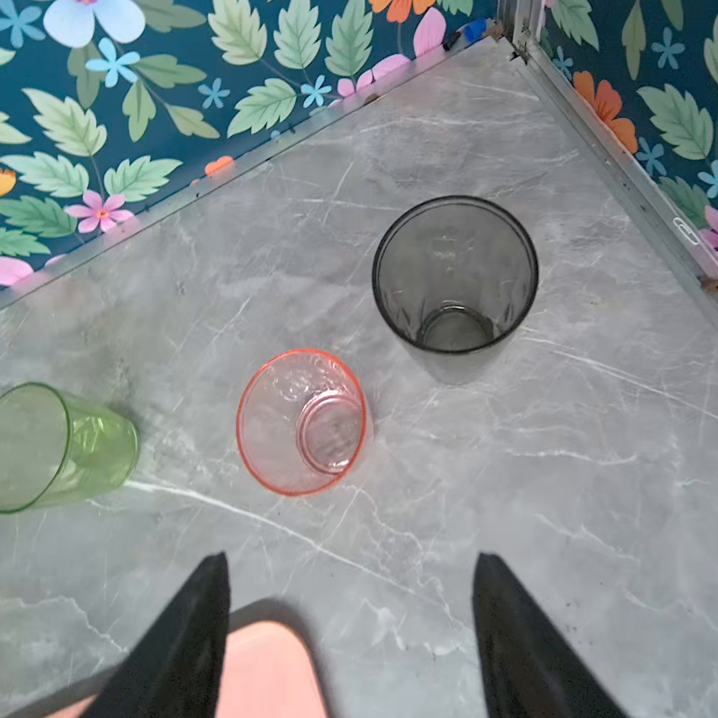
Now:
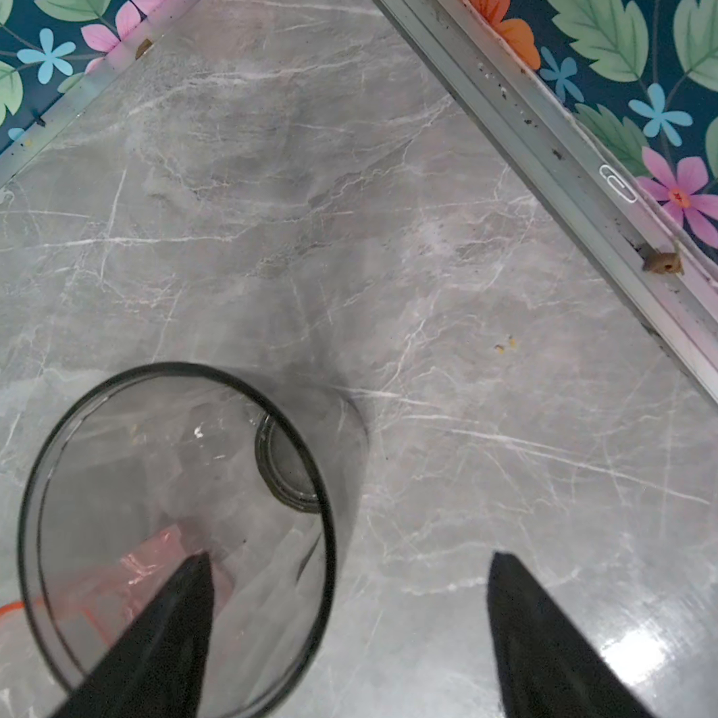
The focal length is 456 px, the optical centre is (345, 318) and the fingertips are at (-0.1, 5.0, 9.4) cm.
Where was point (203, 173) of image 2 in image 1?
[404, 172]
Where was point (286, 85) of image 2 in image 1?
[468, 129]
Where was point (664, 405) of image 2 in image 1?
[708, 356]
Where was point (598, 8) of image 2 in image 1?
[681, 112]
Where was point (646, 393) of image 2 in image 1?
[695, 347]
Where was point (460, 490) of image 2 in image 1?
[555, 390]
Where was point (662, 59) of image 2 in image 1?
out of view
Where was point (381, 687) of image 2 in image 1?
[481, 514]
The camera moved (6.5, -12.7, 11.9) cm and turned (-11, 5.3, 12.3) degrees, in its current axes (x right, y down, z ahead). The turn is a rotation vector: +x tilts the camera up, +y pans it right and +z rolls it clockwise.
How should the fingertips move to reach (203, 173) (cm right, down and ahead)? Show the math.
Match in image 1: (404, 172)
Lens distortion: small
Corrected for the turn = (404, 172) rotated by (11, -5.3, -12.3) degrees = (320, 64)
Parallax in x = 320 − 203 = 117 px
Pixels from centre = 320 − 345 = -25 px
Depth = (focal length × move right − pixels from centre × move ahead) / parallax = (456 × 6.5 − (-25) × 11.9) / 117 = (2964 − (-297.5)) / 117 = 3261.5 / 117 = 27.9 cm
Right of the camera ≈ -8.7 cm
Down from the camera ≈ -8.3 cm
From the fingertips = (right, down, depth) − fingertips = (-8.7, -8.3, 27.9) − (-0.1, 5.0, 9.4) = (-8.6, -13.3, 18.5) cm
Is that point where the fingertips would close? no
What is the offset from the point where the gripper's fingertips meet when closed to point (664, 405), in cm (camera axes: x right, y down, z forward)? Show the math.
Match in image 1: (708, 356)
Lens distortion: small
Corrected for the turn = (708, 356) rotated by (11, -5.3, -12.3) degrees = (640, 199)
Parallax in y = 199 − 405 = -206 px
Pixels from centre = 199 − 318 = -119 px
Depth = (focal length × move down − pixels from centre × move ahead) / parallax = (456 × (-12.7) − (-119) × 11.9) / (-206) = (-5791.2 − (-1416.1)) / (-206) = -4375.1 / (-206) = 21.2 cm
Right of the camera ≈ 14.8 cm
Down from the camera ≈ 3.8 cm
From the fingertips = (right, down, depth) − fingertips = (14.8, 3.8, 21.2) − (-0.1, 5.0, 9.4) = (14.9, -1.2, 11.8) cm
Is that point where the fingertips would close? no
